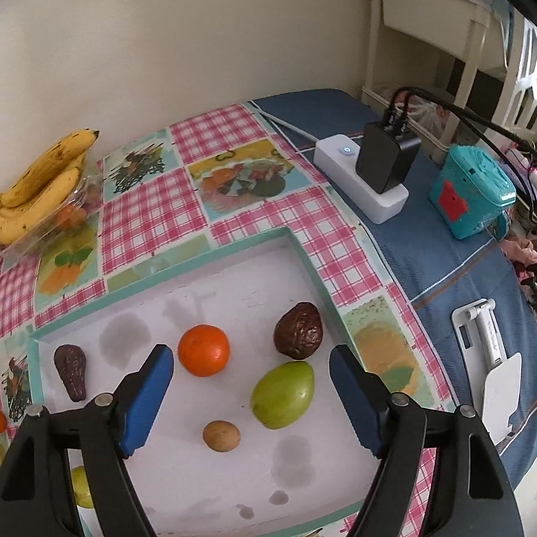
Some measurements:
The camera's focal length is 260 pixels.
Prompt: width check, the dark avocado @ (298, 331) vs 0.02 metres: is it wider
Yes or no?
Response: Yes.

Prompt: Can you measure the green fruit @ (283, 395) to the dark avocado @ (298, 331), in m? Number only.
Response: 0.046

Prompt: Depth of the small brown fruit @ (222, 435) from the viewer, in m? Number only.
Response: 0.154

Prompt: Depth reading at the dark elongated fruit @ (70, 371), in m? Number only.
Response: 0.179

